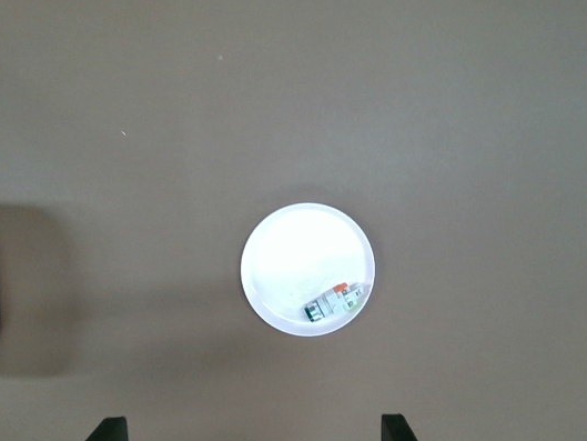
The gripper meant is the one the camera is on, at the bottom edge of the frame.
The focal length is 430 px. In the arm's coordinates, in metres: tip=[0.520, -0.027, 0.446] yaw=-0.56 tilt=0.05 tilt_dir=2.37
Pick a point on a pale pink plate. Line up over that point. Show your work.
Pale pink plate: pixel (286, 261)
Where the gripper would land: (287, 275)
Error right in the image ≈ 0.000 m
Error up in the image ≈ 0.020 m
Image right, in the arm's axes = (cos(yaw), sin(yaw)) = (cos(-0.56), sin(-0.56)) = (0.847, -0.531)
Image up, in the arm's axes = (-sin(yaw), cos(yaw)) = (0.531, 0.847)
Move = error right × image right + error up × image up = 0.000 × (0.847, -0.531) + 0.020 × (0.531, 0.847) = (0.011, 0.017) m
Target = tip + move = (0.520, -0.027) + (0.011, 0.017) = (0.531, -0.010) m
Distance to move = √(0.011² + 0.017²) = 0.02025 m
Already lined up (within 0.02 m)? 0.02025 ≥ 0.02, so no
